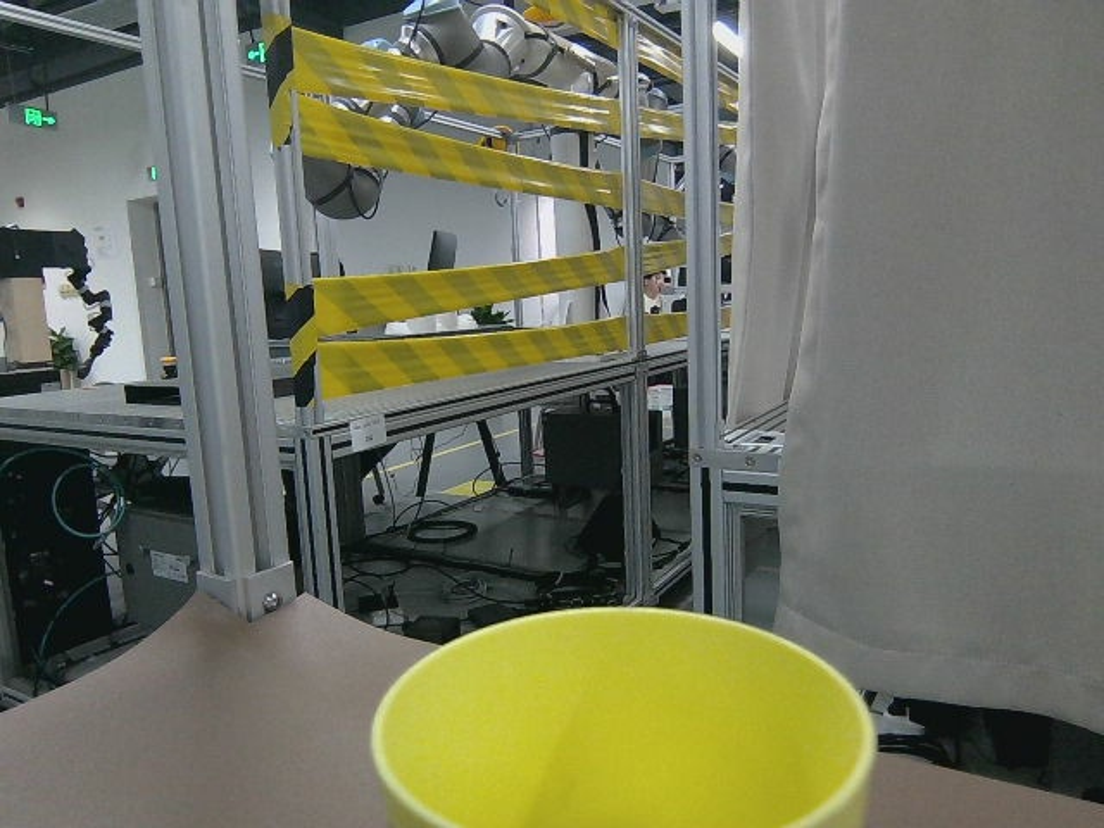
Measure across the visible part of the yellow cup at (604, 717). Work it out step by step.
True size ≈ 7.4 cm
Opposite edges: (373, 717), (871, 717)
Size in the image = 871 - 373 = 498 px
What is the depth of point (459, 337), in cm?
155.8
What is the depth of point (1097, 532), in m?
0.723
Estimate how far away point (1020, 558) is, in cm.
76.3
